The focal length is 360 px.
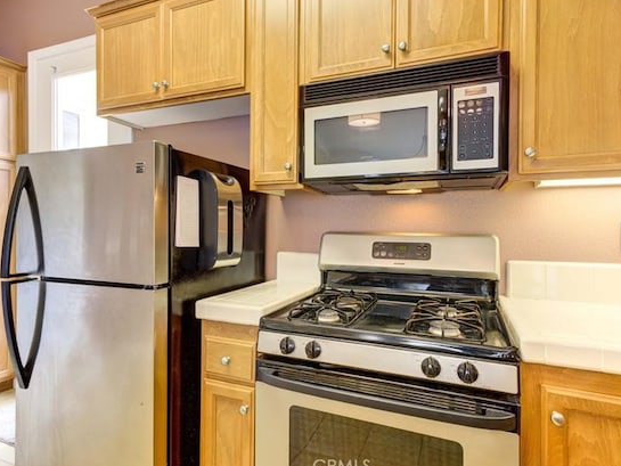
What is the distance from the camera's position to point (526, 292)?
1.50m

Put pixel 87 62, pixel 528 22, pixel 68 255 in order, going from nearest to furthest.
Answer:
pixel 528 22 → pixel 68 255 → pixel 87 62

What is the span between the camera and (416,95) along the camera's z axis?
4.24 feet

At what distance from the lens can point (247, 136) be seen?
6.60 ft

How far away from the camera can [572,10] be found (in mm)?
1158

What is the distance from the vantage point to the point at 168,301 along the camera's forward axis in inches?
52.4

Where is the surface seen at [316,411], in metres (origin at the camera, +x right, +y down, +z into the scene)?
(0.02, 0.57, 1.16)

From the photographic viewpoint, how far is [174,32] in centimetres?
171

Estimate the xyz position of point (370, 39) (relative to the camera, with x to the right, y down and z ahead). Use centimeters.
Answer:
(23, -74, 138)

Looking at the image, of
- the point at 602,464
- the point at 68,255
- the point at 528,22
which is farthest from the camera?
the point at 68,255

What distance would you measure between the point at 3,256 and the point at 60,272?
24 cm

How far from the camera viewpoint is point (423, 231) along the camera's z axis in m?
1.68

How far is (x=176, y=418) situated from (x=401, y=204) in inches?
51.4

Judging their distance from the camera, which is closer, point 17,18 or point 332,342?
point 332,342

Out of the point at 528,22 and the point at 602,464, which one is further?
the point at 528,22

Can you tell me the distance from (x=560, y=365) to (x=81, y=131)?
3.02 meters

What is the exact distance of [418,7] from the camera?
1.31 metres

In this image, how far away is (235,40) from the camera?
1599 mm

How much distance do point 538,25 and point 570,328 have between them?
97 cm

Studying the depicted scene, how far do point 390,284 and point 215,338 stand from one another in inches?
31.0

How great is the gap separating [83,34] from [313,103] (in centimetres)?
207

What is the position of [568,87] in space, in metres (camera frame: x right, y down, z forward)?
(0.83, -0.47, 1.17)

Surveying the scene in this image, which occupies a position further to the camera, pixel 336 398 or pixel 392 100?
pixel 392 100
